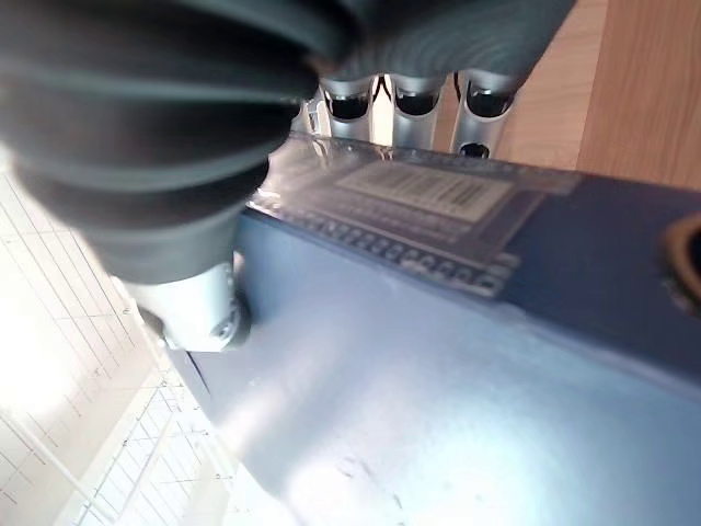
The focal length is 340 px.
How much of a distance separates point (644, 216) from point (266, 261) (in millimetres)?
79

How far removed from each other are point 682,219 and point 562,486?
0.057 meters

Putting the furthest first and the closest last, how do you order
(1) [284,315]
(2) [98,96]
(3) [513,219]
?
(1) [284,315], (3) [513,219], (2) [98,96]

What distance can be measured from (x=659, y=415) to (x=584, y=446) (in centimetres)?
1.5

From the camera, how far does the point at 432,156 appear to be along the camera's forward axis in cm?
9.6

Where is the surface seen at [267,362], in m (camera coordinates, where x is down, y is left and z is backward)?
(0.026, 0.021, -0.109)

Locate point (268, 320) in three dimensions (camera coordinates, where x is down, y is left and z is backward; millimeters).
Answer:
(11, 18, -97)

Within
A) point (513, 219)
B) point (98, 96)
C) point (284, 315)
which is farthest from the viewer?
point (284, 315)

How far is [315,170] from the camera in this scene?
9.9cm

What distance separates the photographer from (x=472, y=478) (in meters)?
0.090

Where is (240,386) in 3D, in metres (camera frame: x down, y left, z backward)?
(0.040, 0.035, -0.131)

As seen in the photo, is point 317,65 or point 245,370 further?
point 245,370

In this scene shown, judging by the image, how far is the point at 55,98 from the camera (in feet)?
0.160

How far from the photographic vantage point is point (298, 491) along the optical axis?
17.5 cm

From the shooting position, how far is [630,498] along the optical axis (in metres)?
0.064

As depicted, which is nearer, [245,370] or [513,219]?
[513,219]

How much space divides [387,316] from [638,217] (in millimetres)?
52

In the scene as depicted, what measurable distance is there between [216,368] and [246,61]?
0.113 m

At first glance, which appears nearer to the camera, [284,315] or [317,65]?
[317,65]

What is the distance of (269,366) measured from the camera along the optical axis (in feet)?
0.359

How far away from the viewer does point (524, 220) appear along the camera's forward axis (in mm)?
69

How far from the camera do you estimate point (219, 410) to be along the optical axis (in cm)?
15.9

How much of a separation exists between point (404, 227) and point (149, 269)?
0.061m
